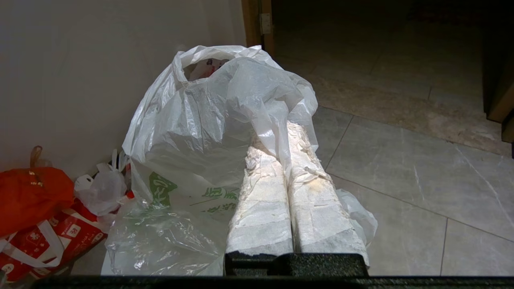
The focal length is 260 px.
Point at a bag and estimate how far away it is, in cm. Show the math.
Pixel: (47, 244)
Opposite edges: (39, 223), (61, 264)
Size in the image = √((61 - 39)² + (264 - 223)²) = 47 px
Actual size ≈ 13.3 cm
Distance = focal length · actual size / size in the image = 260 · 13.3 / 47 = 73.6 cm
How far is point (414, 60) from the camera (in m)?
1.495
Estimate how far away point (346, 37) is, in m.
1.772
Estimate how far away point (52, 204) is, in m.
0.715
